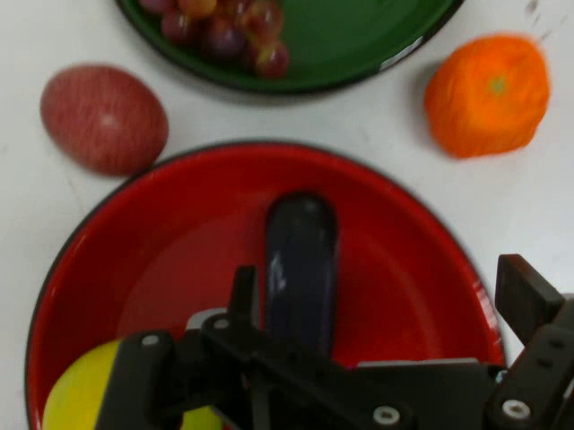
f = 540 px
How far is the surface at (133, 67) from where the picture was taken?
About 31.9 cm.
How far does the surface at (133, 67) sit from the surface at (556, 300)?
Around 26.1 cm, point to point.
How far off is the surface at (391, 333) from whoever took this picture?
Around 29.5 cm.
I'd like the distance from the camera to the surface at (556, 300).
Close to 14.5 cm.
